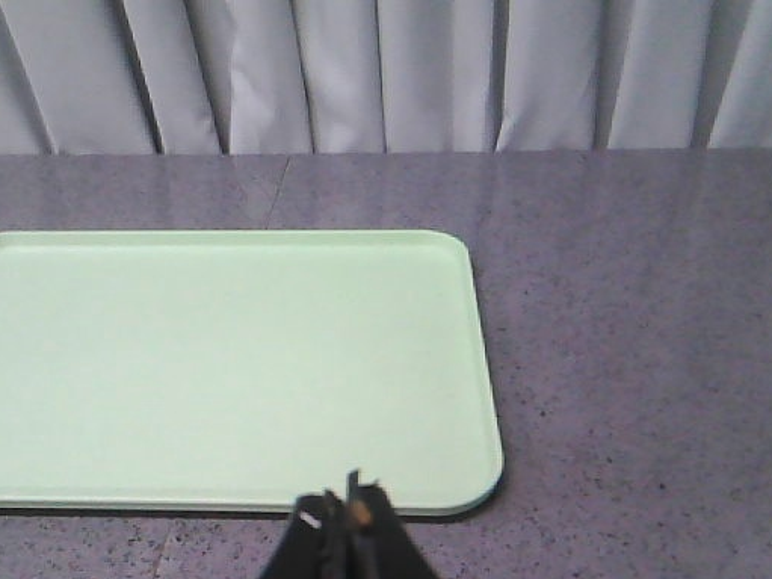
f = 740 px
Q: What forward advance puts the fingertips level with the green tray at <64, 369> (cm)?
A: 31.8 cm
Q: The gripper must shift which way to line up with the green tray at <64, 369>, left or right?
A: left
